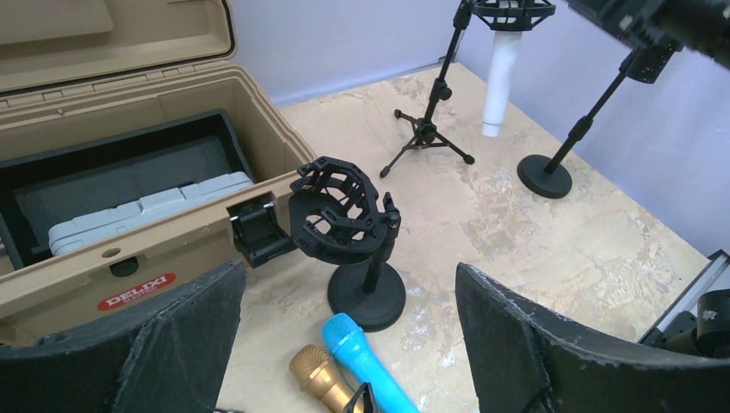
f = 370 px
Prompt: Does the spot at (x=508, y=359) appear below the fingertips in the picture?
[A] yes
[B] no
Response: A

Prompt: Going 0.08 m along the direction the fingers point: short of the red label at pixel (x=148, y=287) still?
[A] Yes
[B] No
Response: A

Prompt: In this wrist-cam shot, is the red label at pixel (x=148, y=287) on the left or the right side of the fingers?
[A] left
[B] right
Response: A

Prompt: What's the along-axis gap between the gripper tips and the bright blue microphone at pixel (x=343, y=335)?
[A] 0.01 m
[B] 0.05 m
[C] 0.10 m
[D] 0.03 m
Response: C

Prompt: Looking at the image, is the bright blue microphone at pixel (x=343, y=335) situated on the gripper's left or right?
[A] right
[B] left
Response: B

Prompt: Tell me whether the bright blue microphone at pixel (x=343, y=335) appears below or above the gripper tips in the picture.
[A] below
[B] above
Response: A

